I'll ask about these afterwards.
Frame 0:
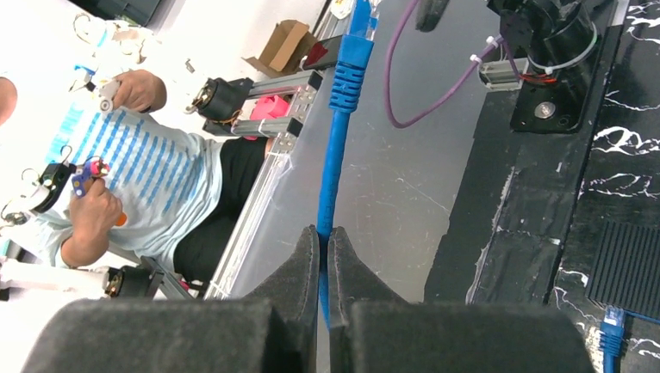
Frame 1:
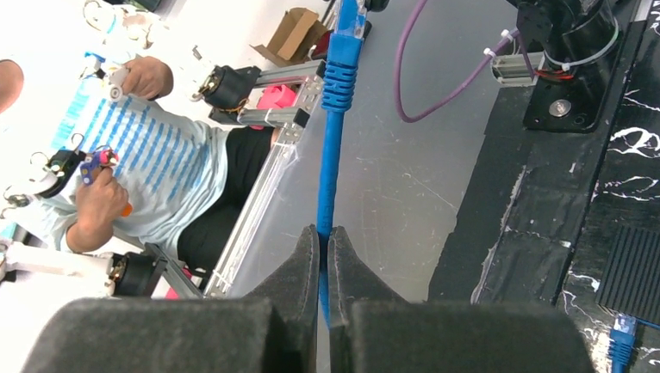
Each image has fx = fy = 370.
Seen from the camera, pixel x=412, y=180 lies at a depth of 0.492 metres.
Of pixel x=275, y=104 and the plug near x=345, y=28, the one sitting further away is pixel x=275, y=104.
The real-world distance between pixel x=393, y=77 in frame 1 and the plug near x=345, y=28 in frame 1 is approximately 0.528 metres.
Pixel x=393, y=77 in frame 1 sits 0.604 metres from the camera.
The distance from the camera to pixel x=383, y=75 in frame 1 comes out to 0.628 metres.
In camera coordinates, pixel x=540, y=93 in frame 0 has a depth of 0.407 metres.
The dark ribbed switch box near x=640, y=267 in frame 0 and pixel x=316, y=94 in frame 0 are 0.599 metres apart.
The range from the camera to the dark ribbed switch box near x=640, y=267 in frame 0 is 0.292 metres.
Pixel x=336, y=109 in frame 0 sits 0.115 metres from the camera.
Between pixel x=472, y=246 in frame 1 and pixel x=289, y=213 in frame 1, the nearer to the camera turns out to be pixel x=472, y=246 in frame 1.
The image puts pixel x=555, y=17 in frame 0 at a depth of 0.316 metres.
